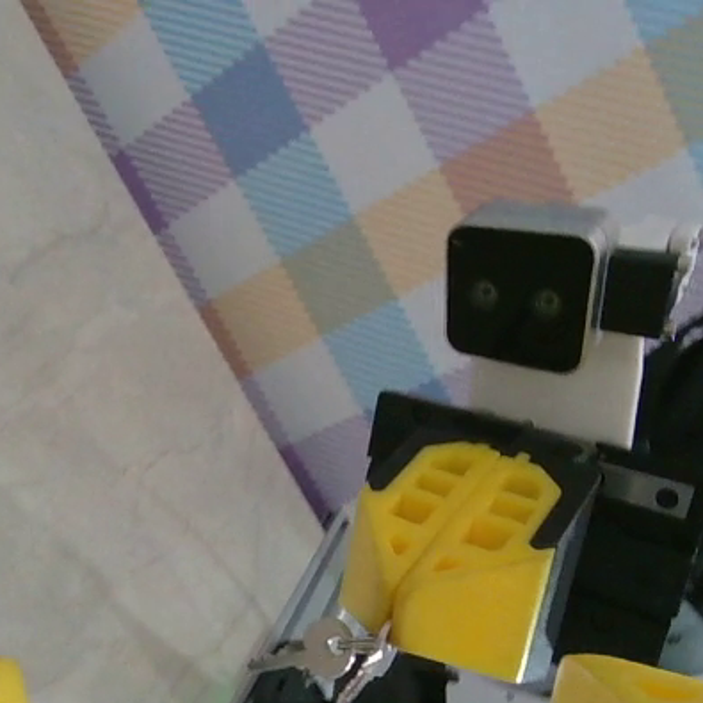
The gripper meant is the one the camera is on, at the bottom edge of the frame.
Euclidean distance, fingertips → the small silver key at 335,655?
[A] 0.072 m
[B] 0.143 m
A
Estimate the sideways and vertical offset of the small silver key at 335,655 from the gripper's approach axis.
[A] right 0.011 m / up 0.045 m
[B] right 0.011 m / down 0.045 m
B
